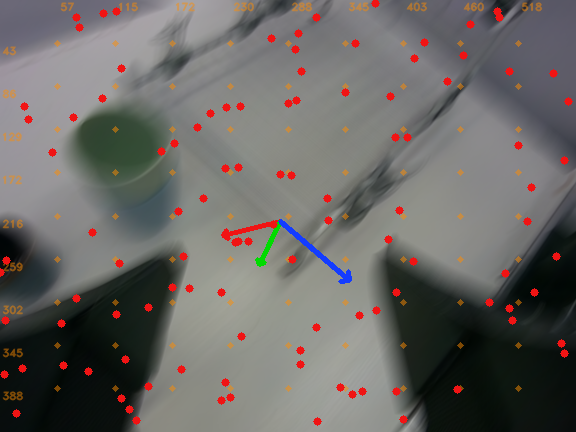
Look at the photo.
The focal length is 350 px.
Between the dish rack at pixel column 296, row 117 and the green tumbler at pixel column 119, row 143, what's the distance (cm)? ~28.2cm
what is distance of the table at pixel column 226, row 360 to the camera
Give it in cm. 38.1cm.
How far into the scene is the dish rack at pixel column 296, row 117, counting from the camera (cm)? Around 54.8cm.
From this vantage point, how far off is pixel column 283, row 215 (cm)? 36.7cm or so.
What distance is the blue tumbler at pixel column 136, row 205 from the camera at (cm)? Roughly 33.3cm.
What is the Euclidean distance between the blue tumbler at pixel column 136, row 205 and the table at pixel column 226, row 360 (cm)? I'd say 19.0cm.
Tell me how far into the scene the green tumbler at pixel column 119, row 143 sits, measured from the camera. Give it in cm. The camera is 34.6cm from the green tumbler at pixel column 119, row 143.
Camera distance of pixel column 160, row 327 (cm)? The camera is 13.1cm from pixel column 160, row 327.
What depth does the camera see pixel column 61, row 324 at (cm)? 7.7cm from the camera.
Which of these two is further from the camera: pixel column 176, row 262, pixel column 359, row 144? Pixel column 359, row 144 lies farther out.
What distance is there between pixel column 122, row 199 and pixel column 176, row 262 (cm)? Around 20.6cm.
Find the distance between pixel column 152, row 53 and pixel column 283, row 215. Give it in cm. 37.9cm or so.
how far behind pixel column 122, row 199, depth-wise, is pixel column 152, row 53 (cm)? Approximately 22.8cm.
